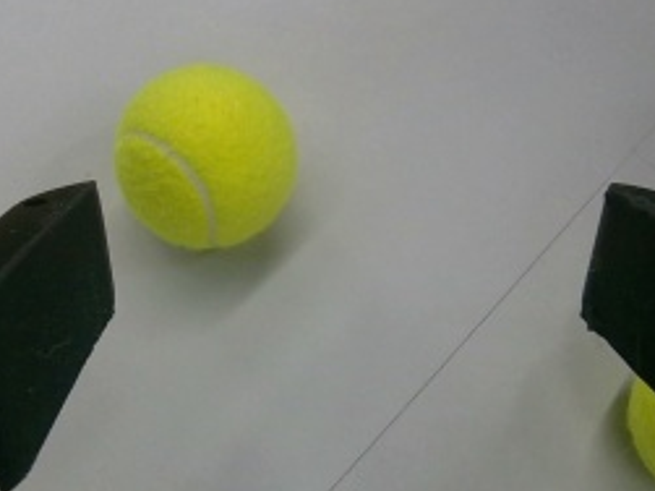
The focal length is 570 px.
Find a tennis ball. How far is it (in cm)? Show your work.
Location: (207, 150)
Edge pixels: (206, 66), (206, 249)
Span in the image = 249 - 66 = 183 px
Actual span ~ 6.2 cm
Distance from the camera = focal length * actual span / span in the image = 570 * 6.2 / 183 = 19.3 cm
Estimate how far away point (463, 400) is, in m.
0.218
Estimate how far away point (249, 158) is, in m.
0.184
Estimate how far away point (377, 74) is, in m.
0.279
